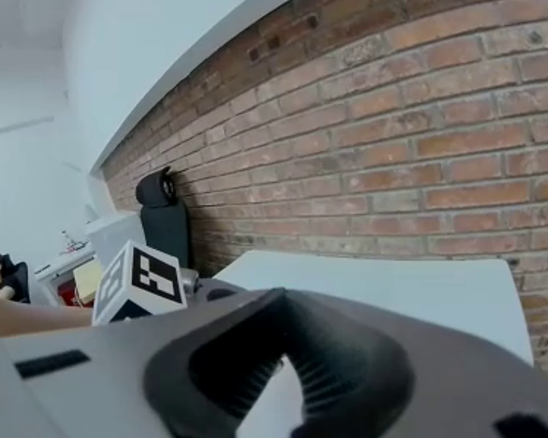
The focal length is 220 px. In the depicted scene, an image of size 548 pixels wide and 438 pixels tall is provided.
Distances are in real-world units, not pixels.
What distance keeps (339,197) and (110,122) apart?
1185mm

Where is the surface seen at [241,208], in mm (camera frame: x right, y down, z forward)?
(-118, -35, 790)

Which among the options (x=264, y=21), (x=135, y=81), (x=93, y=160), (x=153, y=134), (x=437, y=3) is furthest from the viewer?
(x=93, y=160)

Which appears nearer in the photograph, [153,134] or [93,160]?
[153,134]

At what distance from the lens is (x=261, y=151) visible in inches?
24.75

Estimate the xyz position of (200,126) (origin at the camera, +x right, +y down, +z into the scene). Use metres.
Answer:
(-0.277, -0.330, 0.752)

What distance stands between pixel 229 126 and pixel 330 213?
0.416m

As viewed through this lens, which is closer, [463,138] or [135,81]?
[463,138]

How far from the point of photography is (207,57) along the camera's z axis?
54.7 centimetres

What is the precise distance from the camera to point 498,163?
292 millimetres

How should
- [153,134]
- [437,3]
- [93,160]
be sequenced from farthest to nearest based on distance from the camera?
1. [93,160]
2. [153,134]
3. [437,3]

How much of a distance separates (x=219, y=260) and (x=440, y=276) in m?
0.881

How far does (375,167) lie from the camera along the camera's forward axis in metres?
0.456

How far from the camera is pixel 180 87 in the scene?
0.731 m

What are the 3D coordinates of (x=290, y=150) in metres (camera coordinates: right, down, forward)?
(0.043, -0.183, 0.568)

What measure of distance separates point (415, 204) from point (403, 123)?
0.180 metres

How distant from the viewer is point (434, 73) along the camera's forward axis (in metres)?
0.298

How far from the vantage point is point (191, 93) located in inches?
27.90

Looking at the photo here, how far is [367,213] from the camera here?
513mm

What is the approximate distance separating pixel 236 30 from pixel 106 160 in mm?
1902

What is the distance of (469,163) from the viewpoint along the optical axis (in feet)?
1.080

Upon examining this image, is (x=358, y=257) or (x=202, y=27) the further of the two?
(x=358, y=257)

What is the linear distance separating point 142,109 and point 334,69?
2.625ft
